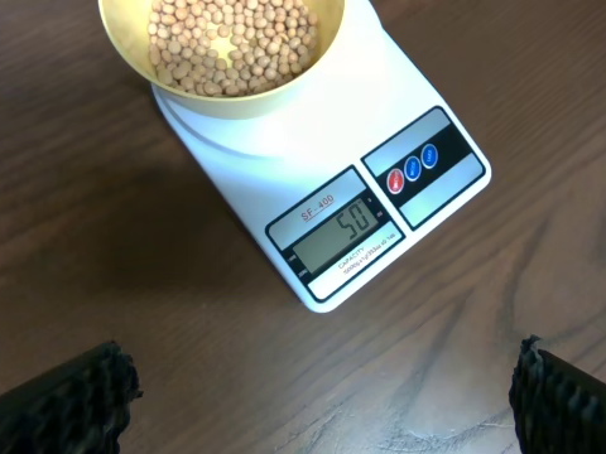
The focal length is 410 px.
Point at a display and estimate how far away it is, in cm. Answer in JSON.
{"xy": [351, 225], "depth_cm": 24.5}
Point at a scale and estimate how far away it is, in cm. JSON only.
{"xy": [342, 172], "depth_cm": 24.7}
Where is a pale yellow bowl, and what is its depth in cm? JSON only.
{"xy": [230, 107], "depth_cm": 19.4}
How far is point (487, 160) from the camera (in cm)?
28.8
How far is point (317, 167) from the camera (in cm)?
24.4
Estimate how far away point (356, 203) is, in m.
0.25
